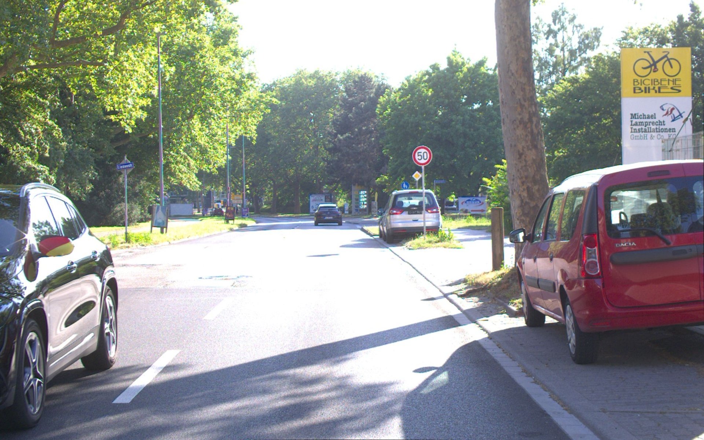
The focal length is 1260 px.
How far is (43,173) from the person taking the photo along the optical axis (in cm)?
5382

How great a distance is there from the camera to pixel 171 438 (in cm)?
775

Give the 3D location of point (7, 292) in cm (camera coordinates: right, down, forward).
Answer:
(-216, 48, 795)

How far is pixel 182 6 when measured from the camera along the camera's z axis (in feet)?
165

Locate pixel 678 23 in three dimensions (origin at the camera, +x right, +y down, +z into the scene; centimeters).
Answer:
(1838, -1066, 7029)

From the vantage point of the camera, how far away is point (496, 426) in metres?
8.21

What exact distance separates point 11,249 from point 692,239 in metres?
5.37

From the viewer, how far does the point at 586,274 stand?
1024cm

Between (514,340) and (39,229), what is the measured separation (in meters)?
5.34

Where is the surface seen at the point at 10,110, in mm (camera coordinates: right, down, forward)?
(-15374, -4713, 56966)

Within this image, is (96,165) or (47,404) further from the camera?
(96,165)

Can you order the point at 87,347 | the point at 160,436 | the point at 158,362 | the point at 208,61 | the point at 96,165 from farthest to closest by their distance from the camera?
the point at 208,61 > the point at 96,165 > the point at 158,362 > the point at 87,347 > the point at 160,436

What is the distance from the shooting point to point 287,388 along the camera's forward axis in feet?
31.4

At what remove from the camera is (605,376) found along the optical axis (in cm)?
1007

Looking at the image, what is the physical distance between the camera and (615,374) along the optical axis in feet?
33.2

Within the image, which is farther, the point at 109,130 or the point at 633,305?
the point at 109,130

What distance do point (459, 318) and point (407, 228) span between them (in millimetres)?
25204

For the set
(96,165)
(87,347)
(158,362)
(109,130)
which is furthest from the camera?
(109,130)

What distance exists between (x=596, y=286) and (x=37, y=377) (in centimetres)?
452

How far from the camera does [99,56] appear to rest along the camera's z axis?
52.6 meters

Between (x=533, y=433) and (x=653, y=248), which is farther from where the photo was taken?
(x=653, y=248)

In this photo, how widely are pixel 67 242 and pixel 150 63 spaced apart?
39179 millimetres

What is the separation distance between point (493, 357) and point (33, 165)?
144 feet
